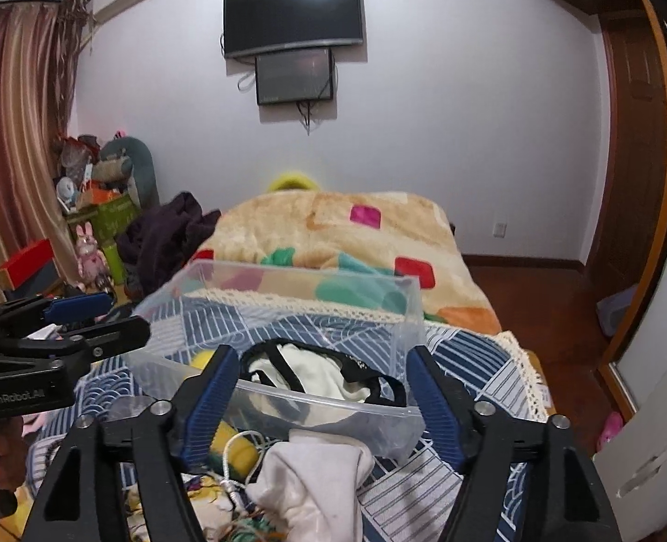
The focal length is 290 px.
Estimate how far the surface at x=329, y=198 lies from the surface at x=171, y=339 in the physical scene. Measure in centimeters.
64.7 centimeters.

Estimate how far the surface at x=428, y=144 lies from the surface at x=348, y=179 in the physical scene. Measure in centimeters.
49.0 centimeters.

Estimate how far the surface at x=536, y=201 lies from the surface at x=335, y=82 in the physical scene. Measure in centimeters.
140.6 centimeters.

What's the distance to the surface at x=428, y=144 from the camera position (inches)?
54.6 inches.

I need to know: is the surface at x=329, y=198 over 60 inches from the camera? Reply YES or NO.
NO.

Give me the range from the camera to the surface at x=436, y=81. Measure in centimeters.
120.6 centimeters.

